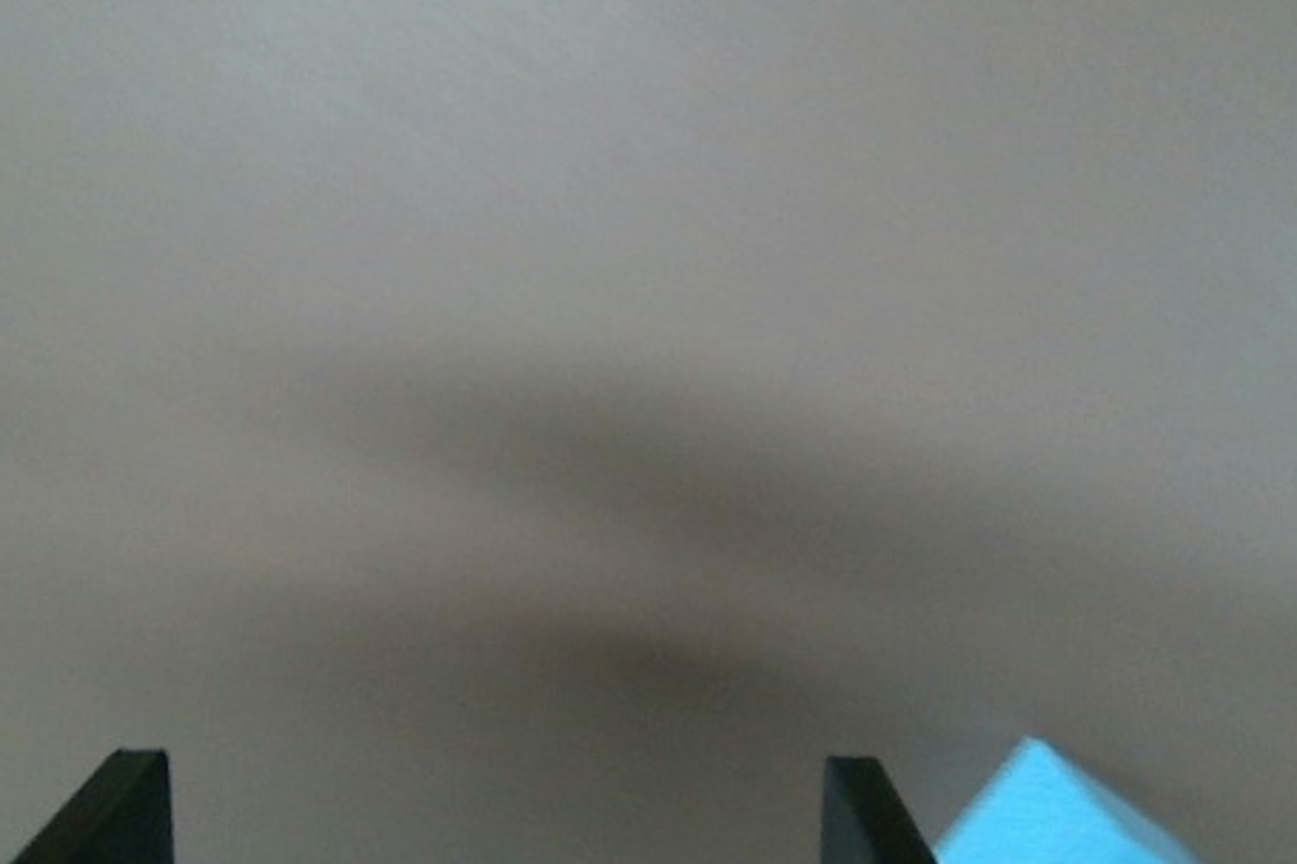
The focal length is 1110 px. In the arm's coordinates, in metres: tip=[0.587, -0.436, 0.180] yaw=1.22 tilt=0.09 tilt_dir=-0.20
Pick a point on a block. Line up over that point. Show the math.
Block: at (1107, 856)
Going straight down, the gripper lands at: (529, 440)
Gap right in the picture ≈ 0.181 m
Gap up in the picture ≈ -0.131 m
Picture right, in the arm's axes = (cos(yaw), sin(yaw)) = (cos(1.22), sin(1.22)) = (0.344, 0.939)
Picture up, in the arm's axes = (-sin(yaw), cos(yaw)) = (-0.939, 0.344)
Move = gap right · picture right + gap up · picture up = 0.181 · (0.344, 0.939) + (-0.131) · (-0.939, 0.344) = (0.185, 0.125) m
Target = tip + move = (0.587, -0.436) + (0.185, 0.125) = (0.772, -0.311) m
Length of the move = √(0.185² + 0.125²) = 0.223 m
Lined up before moving (within 0.02 m)? 0.223 ≥ 0.02, so no
